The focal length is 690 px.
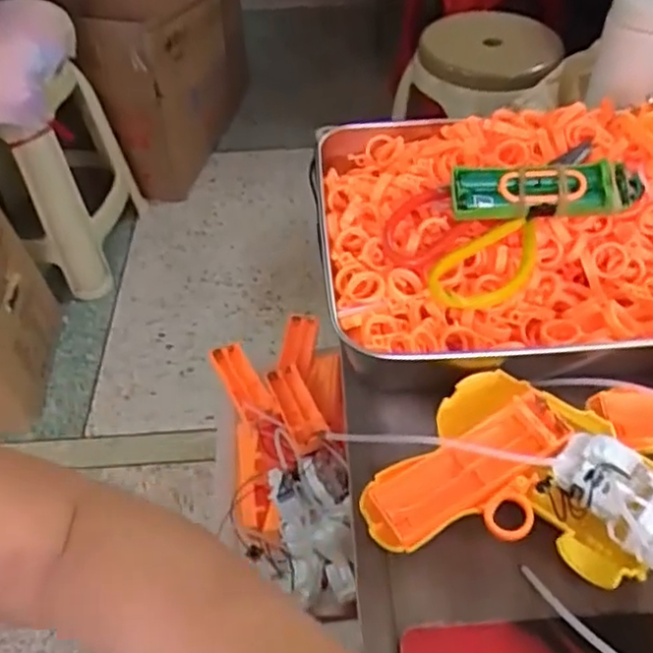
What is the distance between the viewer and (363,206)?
47.0 cm

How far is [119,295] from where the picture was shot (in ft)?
4.82

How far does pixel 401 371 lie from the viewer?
41.5cm

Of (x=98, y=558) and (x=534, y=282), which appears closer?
(x=98, y=558)

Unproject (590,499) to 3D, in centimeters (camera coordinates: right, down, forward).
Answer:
(13.2, 8.6, 33.9)

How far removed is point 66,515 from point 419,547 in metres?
0.17

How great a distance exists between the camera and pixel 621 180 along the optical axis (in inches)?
16.69

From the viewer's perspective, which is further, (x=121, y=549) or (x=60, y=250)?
(x=60, y=250)

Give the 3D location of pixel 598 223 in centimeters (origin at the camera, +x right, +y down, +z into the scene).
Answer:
(18.5, -7.0, 46.0)

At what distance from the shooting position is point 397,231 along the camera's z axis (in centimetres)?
45.2

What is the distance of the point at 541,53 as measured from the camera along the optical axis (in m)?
1.31

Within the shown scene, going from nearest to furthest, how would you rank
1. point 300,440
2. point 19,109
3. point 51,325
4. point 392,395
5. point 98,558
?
point 98,558, point 392,395, point 300,440, point 19,109, point 51,325

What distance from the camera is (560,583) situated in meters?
0.34

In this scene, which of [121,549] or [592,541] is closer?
[121,549]

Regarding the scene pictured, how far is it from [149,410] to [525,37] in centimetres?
100.3

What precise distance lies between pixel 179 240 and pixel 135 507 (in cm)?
141.5

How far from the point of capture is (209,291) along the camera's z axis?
1.51 m

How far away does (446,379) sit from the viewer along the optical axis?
15.84 inches

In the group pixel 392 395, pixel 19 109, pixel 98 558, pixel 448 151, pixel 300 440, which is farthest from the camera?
pixel 19 109

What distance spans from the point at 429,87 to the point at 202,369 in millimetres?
700

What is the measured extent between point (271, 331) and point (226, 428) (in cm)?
22.6

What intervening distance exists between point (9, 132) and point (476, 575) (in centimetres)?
123.7

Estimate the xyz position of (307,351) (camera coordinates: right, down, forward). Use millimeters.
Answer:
(-19, 26, 706)
